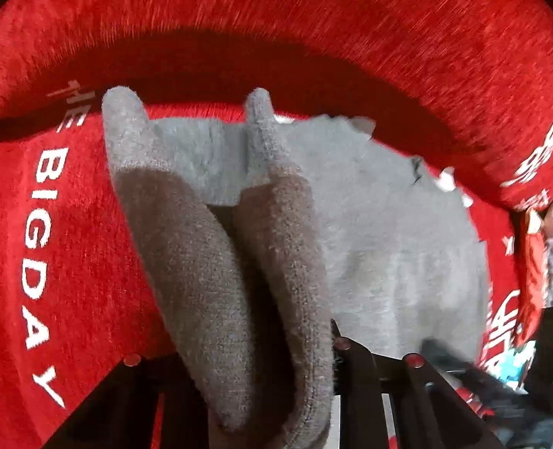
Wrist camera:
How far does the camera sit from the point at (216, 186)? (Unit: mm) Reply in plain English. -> Its depth is about 159 mm.
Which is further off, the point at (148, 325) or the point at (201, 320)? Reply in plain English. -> The point at (148, 325) is the farther one.
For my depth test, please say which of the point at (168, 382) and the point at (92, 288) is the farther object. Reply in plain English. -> The point at (92, 288), by depth.
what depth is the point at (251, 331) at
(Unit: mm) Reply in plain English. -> 66 mm from the camera.
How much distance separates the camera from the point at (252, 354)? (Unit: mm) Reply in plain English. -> Close to 63 mm.
